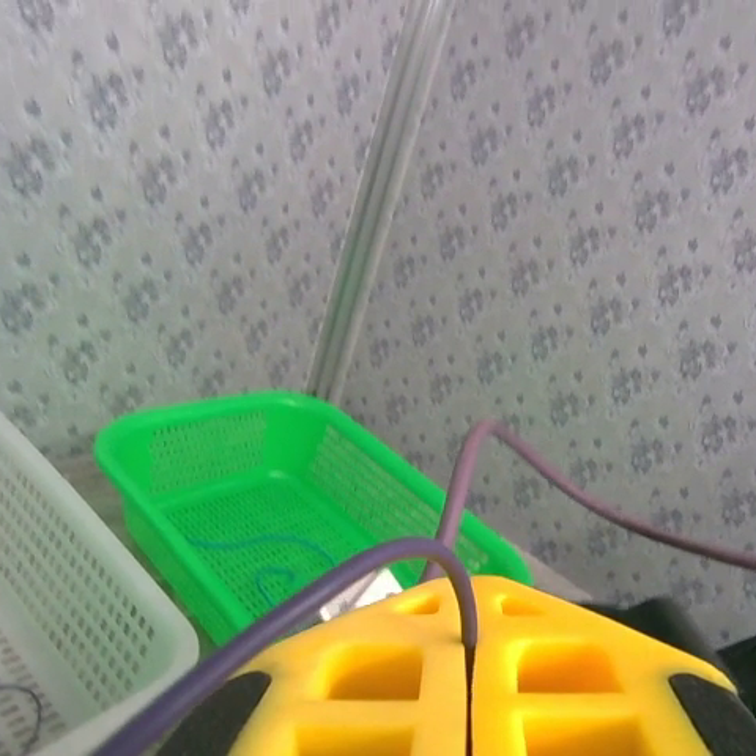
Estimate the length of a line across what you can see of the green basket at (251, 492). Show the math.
Actual size ≈ 25.1 cm
Edge pixels: (140, 547), (365, 430)
Apparent size = sqrt((365 - 140)^2 + (547 - 430)^2) = 254 px
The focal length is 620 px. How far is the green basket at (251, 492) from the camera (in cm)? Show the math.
Depth = focal length * actual size / apparent size = 620 * 25.1 / 254 = 61.3 cm
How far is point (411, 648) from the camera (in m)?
0.07
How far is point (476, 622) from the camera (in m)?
0.07
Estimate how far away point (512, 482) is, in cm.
84.1
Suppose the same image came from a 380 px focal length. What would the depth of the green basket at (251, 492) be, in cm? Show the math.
Depth = focal length * actual size / apparent size = 380 * 25.1 / 254 = 37.6 cm
